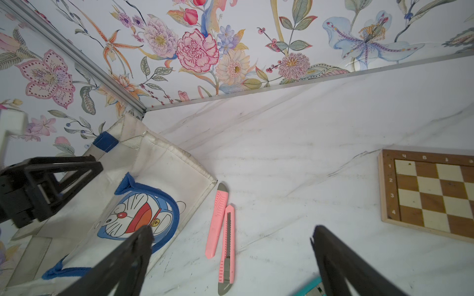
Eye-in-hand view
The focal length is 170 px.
side-to-side offset of the pink knives at 216,223 from fingertips
[A] left 1.5 inches
[B] right 1.5 inches
Answer:
A
Distance from the jaw tips to the pink knives at 216,223 along the approach axis?
[A] 8.3 inches
[B] 18.0 inches
Answer:
A
